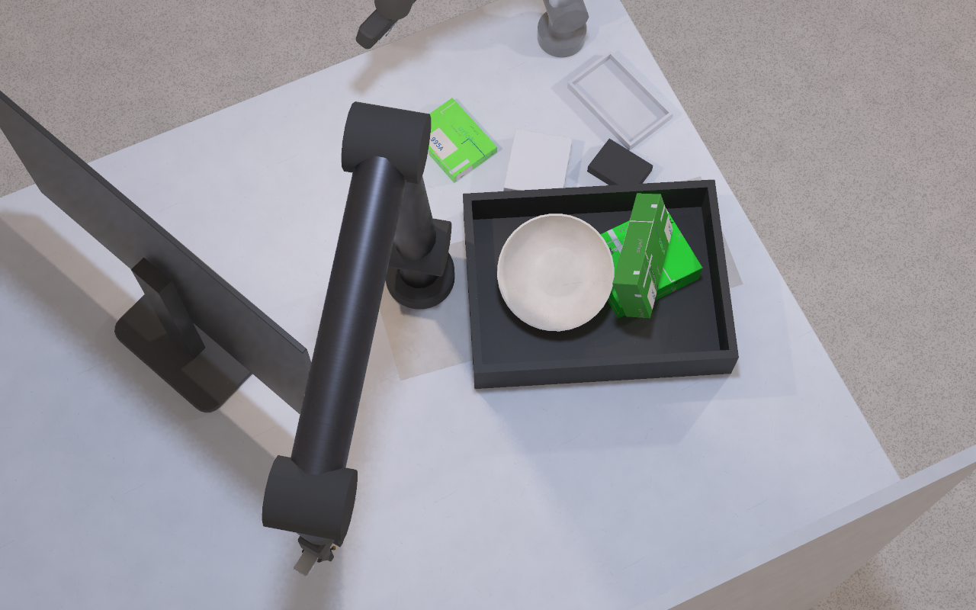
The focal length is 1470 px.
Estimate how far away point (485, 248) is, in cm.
235.8
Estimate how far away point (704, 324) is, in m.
2.311
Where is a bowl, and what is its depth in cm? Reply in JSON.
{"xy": [555, 272], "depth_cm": 230.5}
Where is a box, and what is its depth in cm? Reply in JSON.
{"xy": [537, 161], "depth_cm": 238.4}
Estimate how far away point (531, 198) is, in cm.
231.7
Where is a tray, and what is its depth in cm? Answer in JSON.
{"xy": [620, 100], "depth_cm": 245.9}
